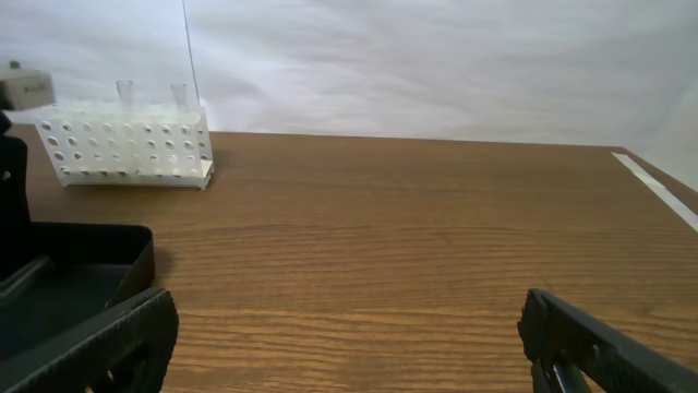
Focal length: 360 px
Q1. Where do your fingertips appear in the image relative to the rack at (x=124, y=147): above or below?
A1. below

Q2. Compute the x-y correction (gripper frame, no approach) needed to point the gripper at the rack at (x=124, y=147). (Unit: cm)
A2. left by 27.4 cm, down by 7.4 cm

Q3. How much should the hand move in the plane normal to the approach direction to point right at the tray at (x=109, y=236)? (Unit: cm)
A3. left by 21.9 cm, down by 10.7 cm

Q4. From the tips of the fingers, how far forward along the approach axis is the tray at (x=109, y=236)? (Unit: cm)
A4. about 19.0 cm

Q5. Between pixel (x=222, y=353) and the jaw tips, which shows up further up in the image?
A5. the jaw tips

